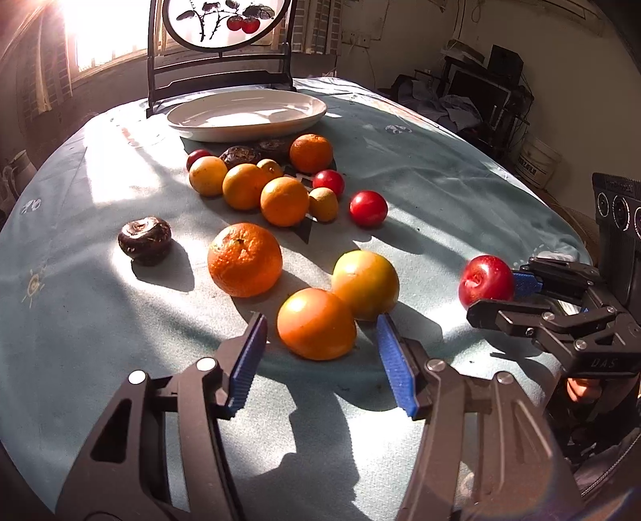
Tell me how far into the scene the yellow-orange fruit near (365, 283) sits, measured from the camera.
It's 123mm away.
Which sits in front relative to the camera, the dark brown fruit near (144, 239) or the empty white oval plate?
The dark brown fruit is the nearer one.
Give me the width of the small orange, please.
About 38mm, judging by the image.
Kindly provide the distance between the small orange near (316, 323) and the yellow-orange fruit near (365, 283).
Around 34mm.
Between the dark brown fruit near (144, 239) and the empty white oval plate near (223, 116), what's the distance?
It's about 307mm.
